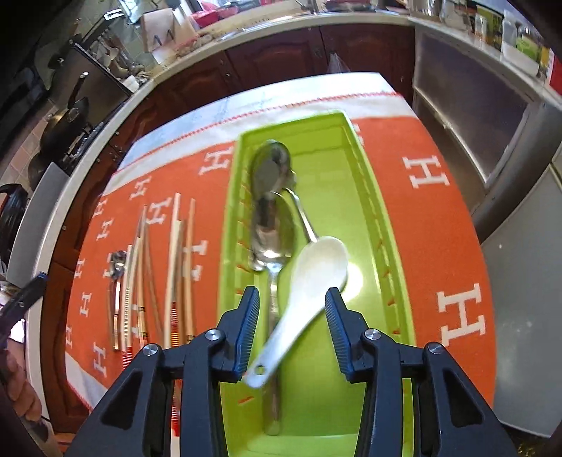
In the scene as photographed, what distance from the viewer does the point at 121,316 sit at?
0.652ft

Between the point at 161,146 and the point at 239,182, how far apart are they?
316 millimetres

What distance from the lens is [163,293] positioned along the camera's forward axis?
197 millimetres

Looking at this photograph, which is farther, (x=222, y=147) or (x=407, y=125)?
(x=222, y=147)

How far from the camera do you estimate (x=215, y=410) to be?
4.5 cm

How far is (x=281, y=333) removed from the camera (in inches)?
5.39

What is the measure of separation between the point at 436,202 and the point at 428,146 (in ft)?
0.282

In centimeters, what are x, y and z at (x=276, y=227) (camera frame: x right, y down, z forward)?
(-1.0, -0.8, 16.9)

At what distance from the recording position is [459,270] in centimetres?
13.9

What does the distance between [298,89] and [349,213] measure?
0.292 m

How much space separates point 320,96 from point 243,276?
307 mm

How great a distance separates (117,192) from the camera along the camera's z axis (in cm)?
33.7

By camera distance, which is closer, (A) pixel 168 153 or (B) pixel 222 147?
(B) pixel 222 147

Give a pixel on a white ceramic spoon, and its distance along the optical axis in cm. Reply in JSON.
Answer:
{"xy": [309, 288], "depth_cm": 15.2}

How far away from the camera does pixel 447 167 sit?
184mm

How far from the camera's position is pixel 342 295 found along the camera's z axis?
6.09 inches

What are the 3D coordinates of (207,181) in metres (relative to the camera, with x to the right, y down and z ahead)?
(-0.105, -0.073, 0.255)

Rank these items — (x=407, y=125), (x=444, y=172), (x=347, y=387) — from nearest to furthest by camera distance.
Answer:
(x=347, y=387) → (x=444, y=172) → (x=407, y=125)

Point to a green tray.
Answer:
[362, 197]
